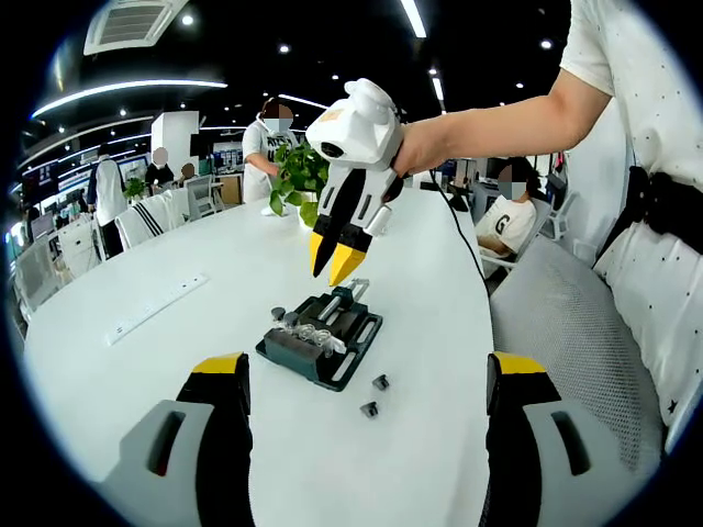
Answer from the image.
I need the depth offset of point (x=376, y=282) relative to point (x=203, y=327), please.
6.4 inches more distance.
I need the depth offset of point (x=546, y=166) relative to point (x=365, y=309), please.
110.9 inches more distance.
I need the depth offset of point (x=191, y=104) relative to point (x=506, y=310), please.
118.8 inches more distance.
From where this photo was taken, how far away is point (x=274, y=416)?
It's 7.6 inches away.
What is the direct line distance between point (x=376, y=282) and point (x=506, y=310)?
Approximately 10.3 inches.
